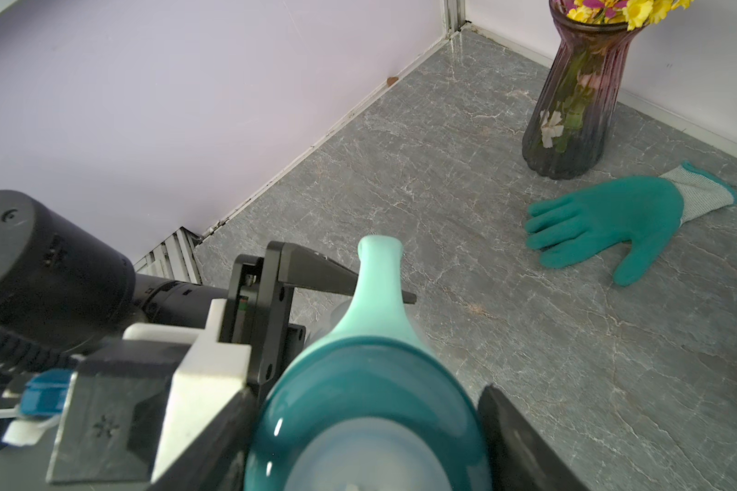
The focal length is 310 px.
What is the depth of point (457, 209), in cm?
47.0
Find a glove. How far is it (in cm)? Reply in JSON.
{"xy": [638, 210], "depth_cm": 37.7}
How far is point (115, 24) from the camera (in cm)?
40.3
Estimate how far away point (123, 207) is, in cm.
54.6
